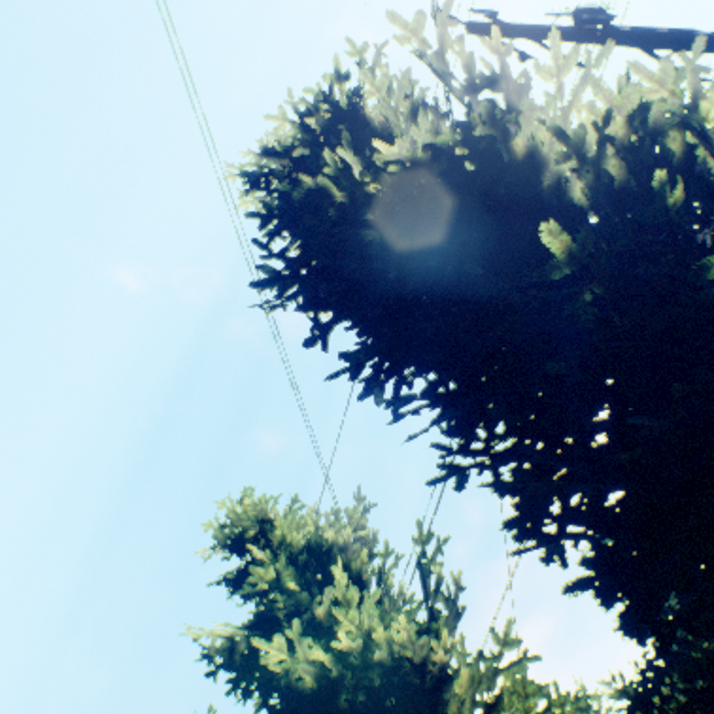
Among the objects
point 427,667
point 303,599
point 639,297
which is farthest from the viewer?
point 303,599

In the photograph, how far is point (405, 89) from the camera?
6.04 m

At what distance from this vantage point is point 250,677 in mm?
8421

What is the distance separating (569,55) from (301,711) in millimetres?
6597

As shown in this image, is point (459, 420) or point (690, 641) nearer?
point (690, 641)

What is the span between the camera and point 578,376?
394cm

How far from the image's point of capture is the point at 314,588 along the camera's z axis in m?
7.94

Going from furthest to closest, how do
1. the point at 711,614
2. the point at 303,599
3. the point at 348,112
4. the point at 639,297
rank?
the point at 303,599 → the point at 348,112 → the point at 639,297 → the point at 711,614

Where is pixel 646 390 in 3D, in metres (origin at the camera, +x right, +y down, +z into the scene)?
(1.81, 0.20, 3.66)

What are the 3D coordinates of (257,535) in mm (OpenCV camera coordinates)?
(-1494, 2725, 9543)

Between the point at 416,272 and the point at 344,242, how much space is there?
0.71 m

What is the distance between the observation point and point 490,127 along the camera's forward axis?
15.2 ft

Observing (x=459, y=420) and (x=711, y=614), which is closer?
(x=711, y=614)

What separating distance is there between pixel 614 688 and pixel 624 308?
93.9m

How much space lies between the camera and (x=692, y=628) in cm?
379

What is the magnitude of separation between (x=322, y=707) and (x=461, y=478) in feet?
11.7

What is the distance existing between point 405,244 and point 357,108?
214cm

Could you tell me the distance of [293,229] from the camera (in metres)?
6.96

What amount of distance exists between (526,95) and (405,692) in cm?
649

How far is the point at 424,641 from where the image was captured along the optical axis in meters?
6.80

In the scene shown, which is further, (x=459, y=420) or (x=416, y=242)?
(x=459, y=420)

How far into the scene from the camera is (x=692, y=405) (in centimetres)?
256

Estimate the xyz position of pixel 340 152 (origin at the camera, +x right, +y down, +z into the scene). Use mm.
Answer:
(-128, -1813, 5260)
